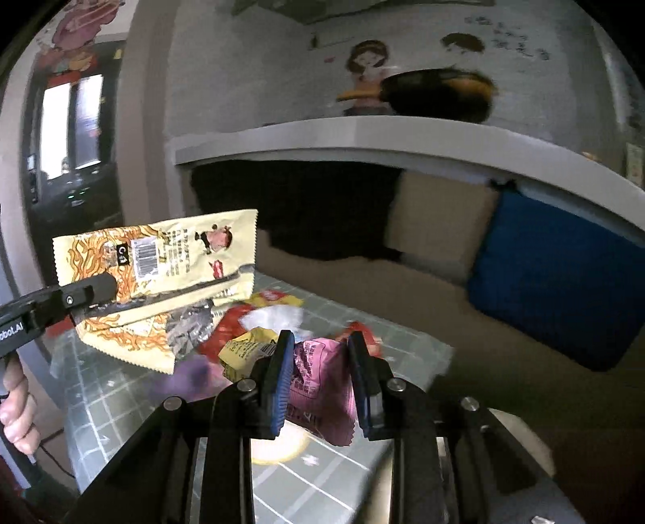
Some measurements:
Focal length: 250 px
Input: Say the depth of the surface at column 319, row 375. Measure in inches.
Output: 4.1 inches
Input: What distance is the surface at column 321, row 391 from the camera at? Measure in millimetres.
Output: 102 millimetres
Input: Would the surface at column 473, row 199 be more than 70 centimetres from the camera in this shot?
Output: no
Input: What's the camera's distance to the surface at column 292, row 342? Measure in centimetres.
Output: 11.0 centimetres
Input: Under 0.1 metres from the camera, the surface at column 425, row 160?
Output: no
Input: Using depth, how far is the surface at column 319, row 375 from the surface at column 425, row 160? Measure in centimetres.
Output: 33.3 centimetres
